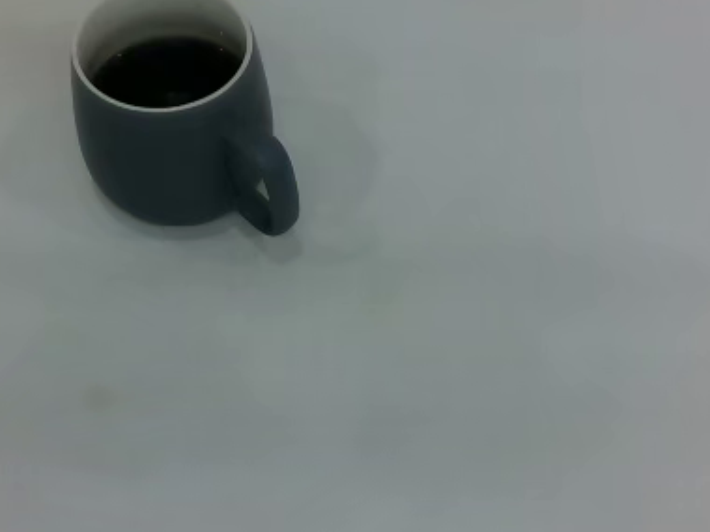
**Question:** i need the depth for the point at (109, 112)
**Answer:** Relative to the camera, the point at (109, 112) sits at a depth of 19.6 in.

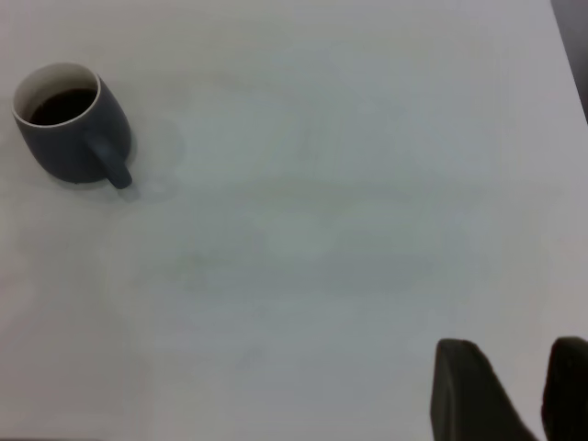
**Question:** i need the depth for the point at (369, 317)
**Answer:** Relative to the camera, the point at (369, 317) sits at a depth of 19.3 in.

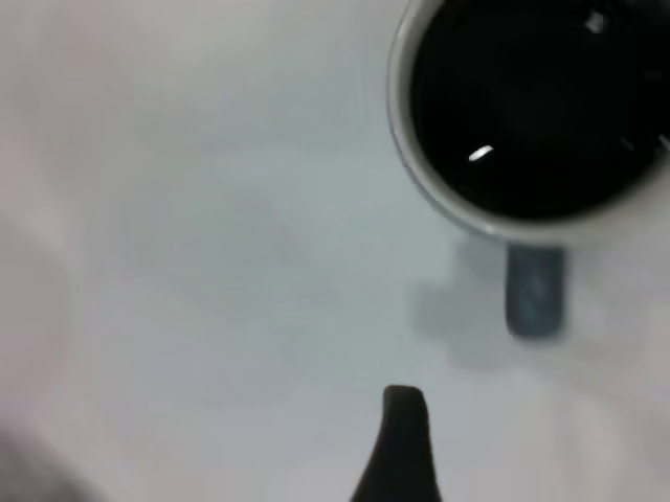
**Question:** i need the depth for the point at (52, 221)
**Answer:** Relative to the camera, the point at (52, 221) sits at a depth of 13.0 in.

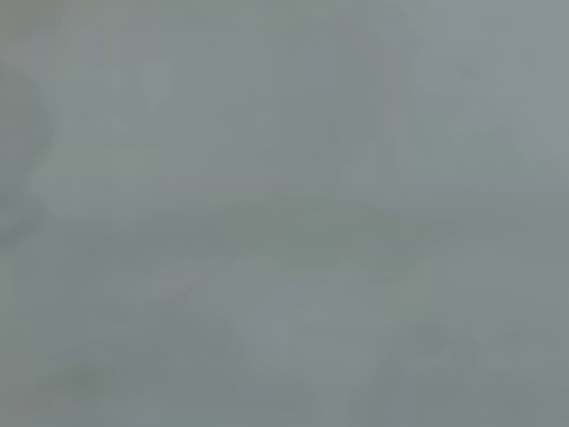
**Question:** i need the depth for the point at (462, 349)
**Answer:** Relative to the camera, the point at (462, 349) sits at a depth of 20.5 in.

